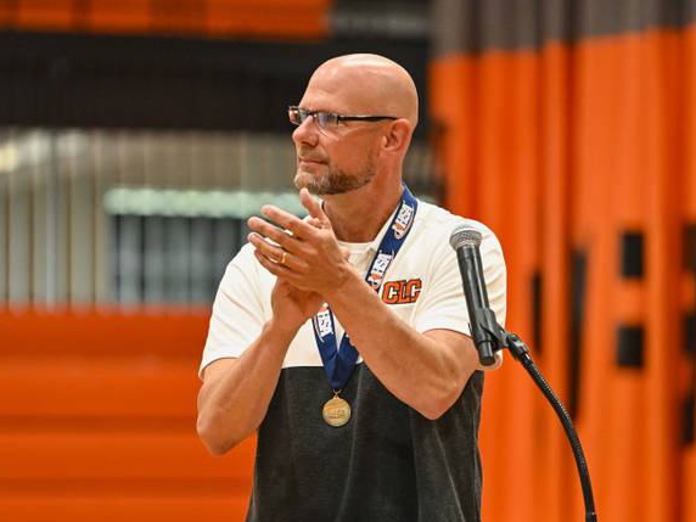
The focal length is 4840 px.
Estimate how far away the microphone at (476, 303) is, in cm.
695.5
